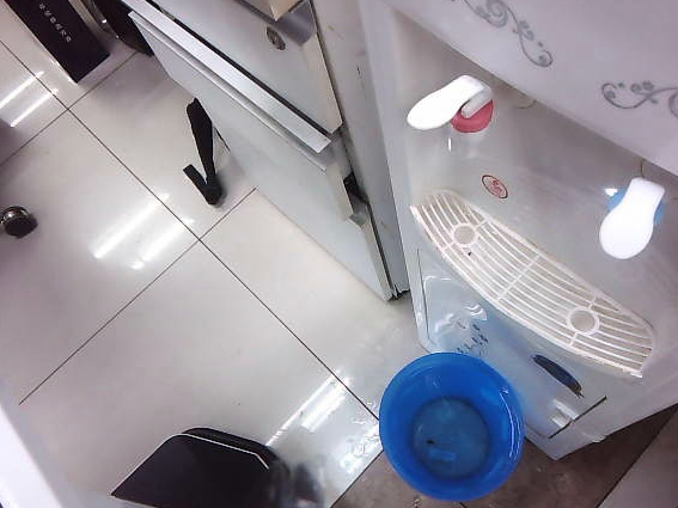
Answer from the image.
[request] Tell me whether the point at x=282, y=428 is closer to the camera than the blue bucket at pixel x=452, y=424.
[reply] no
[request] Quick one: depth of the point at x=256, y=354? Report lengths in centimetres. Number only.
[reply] 113.6
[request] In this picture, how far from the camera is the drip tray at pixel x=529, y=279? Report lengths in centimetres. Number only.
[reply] 46.3
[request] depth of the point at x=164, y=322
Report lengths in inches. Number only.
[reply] 47.8
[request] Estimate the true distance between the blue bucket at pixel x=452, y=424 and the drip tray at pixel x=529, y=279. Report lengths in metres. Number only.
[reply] 0.520
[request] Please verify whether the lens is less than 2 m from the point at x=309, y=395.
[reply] yes
